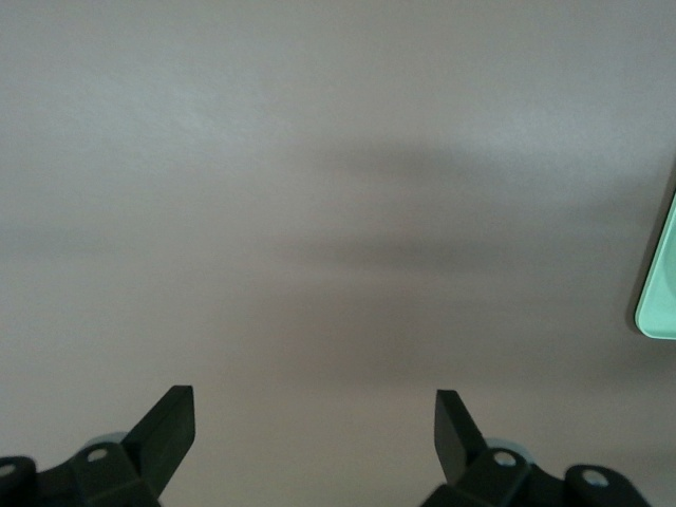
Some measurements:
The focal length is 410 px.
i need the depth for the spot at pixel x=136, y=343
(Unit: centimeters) 49.1 centimeters
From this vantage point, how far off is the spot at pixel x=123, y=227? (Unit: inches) 17.8 inches
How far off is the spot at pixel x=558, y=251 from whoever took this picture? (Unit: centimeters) 50.4 centimeters
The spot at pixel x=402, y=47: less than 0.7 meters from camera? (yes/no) yes
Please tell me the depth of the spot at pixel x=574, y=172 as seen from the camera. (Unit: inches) 18.8 inches
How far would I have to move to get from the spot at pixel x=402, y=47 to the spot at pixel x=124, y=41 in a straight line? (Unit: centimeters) 28.0 centimeters
